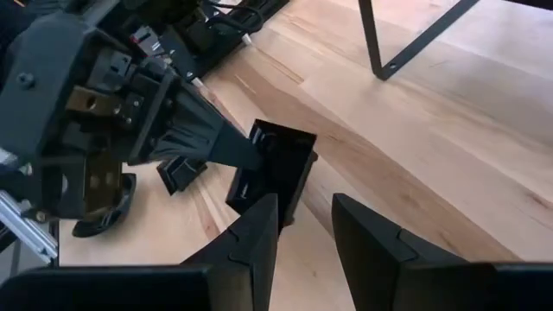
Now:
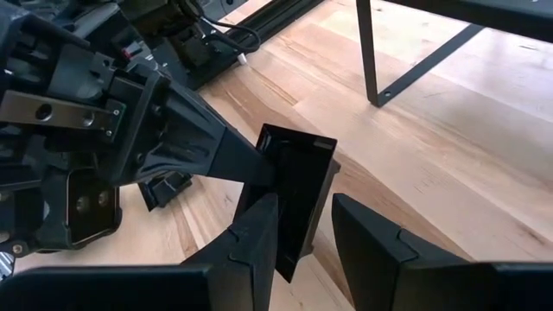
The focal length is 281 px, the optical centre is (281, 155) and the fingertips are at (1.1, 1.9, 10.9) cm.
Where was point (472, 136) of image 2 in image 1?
[480, 105]
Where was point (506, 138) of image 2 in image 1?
[516, 104]
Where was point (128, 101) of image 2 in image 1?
[145, 94]
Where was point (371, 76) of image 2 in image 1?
[374, 49]
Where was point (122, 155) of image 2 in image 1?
[139, 140]
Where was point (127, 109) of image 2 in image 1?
[144, 101]
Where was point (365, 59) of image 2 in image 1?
[366, 31]
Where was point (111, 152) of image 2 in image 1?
[130, 137]
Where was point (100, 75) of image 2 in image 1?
[119, 70]
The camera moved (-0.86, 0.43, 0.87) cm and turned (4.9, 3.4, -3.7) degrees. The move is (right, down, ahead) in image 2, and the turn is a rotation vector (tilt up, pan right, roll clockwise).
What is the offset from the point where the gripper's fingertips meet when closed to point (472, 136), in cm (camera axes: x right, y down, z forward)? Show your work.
Same point in image 1: (480, 105)
Lens distortion: small
Corrected for the turn = (480, 105) rotated by (-4.9, -3.4, 3.7) degrees = (456, 143)
Disparity in x = 456 - 472 = -16 px
Pixels from centre = 456 - 281 = 175 px
Depth = (focal length * move right - pixels from centre * move ahead) / disparity = (281 * (-0.86) - 175 * 0.87) / (-16) = (-241.66 - 152.25) / (-16) = -393.91 / (-16) = 24.6 cm
Right of the camera ≈ 16.9 cm
Down from the camera ≈ -1.6 cm
Offset = (right, down, depth) - fingertips = (16.9, -1.6, 24.6) - (1.1, 1.9, 10.9) = (15.8, -3.5, 13.7) cm
Between the fingers? no
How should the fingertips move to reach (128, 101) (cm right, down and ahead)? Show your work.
Same point in image 1: (145, 94)
Lens distortion: small
Corrected for the turn = (145, 94) rotated by (-4.9, -3.4, 3.7) degrees = (130, 108)
Disparity in y = 108 - 101 = 7 px, too small to triangulate
Depth by eye ≈ 13.1 cm
Right of the camera = (x - centre x) * depth / focal length = (128 - 281) * 13.1 / 281 = -7.1 cm
Down from the camera = (y - centre y) * depth / focal length = (101 - 155) * 13.1 / 281 = -2.5 cm
Offset = (right, down, depth) - fingertips = (-7.1, -2.5, 13.1) - (1.1, 1.9, 10.9) = (-8.2, -4.4, 2.2) cm
Between the fingers? no
